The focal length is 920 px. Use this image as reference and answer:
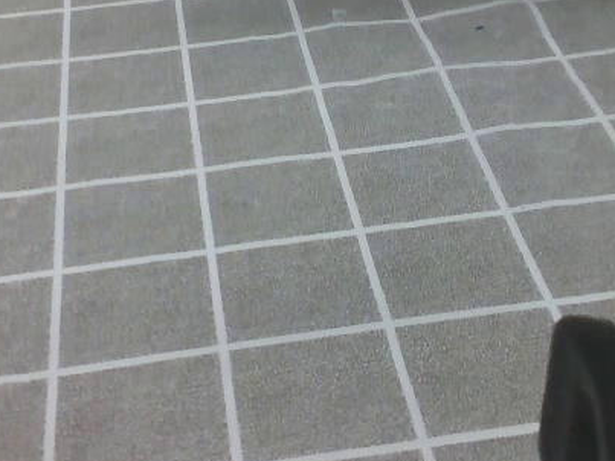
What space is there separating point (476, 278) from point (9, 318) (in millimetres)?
142

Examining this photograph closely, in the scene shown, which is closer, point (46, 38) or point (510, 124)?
point (510, 124)

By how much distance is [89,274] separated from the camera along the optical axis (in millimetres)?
291

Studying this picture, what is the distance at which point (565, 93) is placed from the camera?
350mm

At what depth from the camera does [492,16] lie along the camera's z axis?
389mm

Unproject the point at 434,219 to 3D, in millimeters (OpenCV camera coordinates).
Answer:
(41, -4, 305)

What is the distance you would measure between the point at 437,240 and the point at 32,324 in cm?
12.8

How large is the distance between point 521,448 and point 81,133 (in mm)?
192

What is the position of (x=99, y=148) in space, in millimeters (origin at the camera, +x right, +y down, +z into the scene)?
(-76, -30, 335)

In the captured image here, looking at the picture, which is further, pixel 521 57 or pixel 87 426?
pixel 521 57

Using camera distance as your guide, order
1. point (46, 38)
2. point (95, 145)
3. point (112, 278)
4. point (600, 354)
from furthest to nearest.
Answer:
point (46, 38) → point (95, 145) → point (112, 278) → point (600, 354)

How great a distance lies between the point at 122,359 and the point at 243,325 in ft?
0.12

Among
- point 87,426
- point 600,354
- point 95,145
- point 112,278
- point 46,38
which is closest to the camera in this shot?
point 600,354

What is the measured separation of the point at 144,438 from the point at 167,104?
0.483 feet

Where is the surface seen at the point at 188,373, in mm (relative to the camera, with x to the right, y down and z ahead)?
(-34, 41, 264)

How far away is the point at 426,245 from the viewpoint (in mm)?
297

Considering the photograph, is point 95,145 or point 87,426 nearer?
point 87,426

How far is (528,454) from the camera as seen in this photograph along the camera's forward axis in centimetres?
24.4

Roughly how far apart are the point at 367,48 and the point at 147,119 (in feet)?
0.31

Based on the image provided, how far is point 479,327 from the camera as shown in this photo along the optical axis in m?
0.27

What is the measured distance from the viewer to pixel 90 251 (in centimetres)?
29.8

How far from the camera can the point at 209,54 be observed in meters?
0.38

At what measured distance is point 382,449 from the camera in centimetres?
24.5
